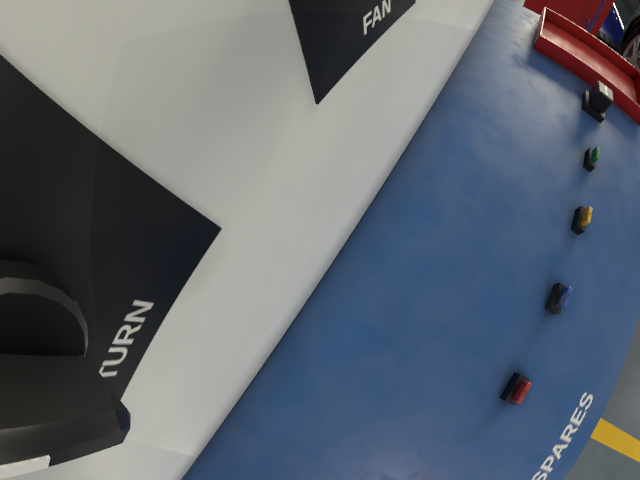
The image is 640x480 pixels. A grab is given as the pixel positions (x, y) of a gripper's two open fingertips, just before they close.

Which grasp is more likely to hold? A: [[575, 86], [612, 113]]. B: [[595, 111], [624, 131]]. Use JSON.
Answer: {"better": "A", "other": "finger_hits_object"}

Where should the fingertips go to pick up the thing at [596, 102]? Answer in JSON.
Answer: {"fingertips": [[581, 89], [609, 119]]}

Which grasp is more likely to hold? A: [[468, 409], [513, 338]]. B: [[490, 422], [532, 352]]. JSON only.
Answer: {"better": "B", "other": "misses"}

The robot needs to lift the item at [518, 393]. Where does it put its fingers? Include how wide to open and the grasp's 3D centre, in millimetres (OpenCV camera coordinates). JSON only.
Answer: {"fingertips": [[500, 380], [527, 396]], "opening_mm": 35, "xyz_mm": [166, 127, 188]}

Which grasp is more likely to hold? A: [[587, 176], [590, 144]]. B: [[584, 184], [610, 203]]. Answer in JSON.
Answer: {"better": "A", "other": "misses"}

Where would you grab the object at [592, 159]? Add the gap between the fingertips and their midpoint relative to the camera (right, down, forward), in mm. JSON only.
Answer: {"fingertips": [[579, 151], [599, 167]], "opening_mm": 34, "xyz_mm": [315, -94, 228]}

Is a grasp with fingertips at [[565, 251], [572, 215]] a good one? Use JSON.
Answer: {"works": false, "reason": "finger_hits_object"}

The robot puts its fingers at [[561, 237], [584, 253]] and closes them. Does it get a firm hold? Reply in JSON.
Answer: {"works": false, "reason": "misses"}

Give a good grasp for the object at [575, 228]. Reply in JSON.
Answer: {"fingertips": [[568, 211], [590, 229]]}

